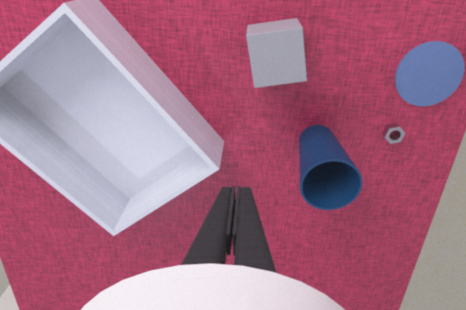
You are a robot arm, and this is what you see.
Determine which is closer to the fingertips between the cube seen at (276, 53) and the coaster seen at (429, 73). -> The cube.
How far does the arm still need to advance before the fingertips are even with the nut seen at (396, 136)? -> Approximately 31.4 cm.
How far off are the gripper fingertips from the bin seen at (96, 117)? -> Approximately 39.9 cm.
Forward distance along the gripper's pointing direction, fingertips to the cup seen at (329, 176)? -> Approximately 26.3 cm.
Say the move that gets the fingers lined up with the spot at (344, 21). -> Right by 11.9 cm and up by 2.5 cm.
